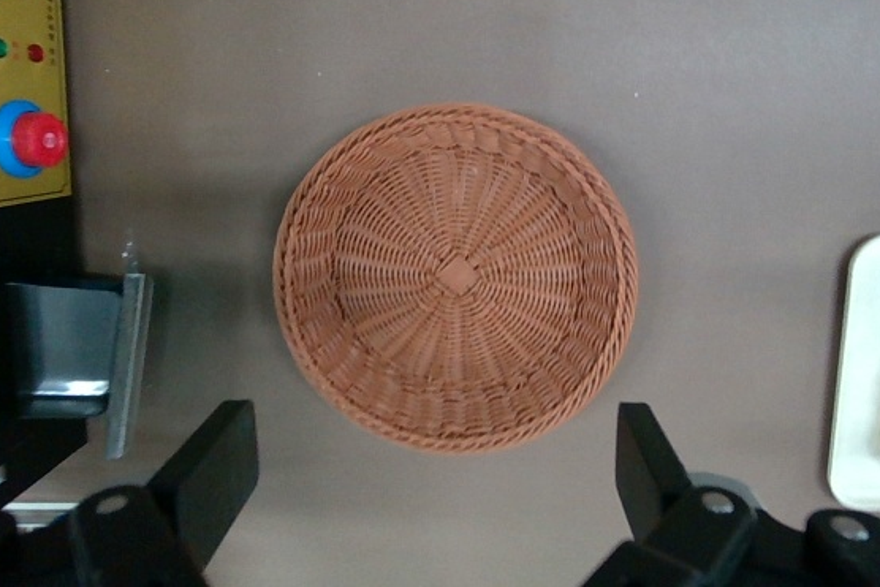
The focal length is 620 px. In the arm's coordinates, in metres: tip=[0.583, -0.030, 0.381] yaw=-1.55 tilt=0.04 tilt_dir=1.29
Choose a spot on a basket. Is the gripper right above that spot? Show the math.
Basket: pixel (456, 276)
Going straight down, the gripper lands at: (485, 210)
Offset right in the picture ≈ -0.025 m
Offset up in the picture ≈ -0.057 m
Picture right, in the arm's axes = (cos(yaw), sin(yaw)) = (cos(-1.55), sin(-1.55)) = (0.021, -1.000)
Picture up, in the arm's axes = (-sin(yaw), cos(yaw)) = (1.000, 0.021)
Move = offset right × picture right + offset up × picture up = -0.025 × (0.021, -1.000) + (-0.057) × (1.000, 0.021) = (-0.058, 0.024) m
Target = tip + move = (0.583, -0.030) + (-0.058, 0.024) = (0.525, -0.006) m
Length of the move = √((-0.058)² + 0.024²) = 0.063 m
Lined up (within 0.02 m)? 0.063 ≥ 0.02, so no
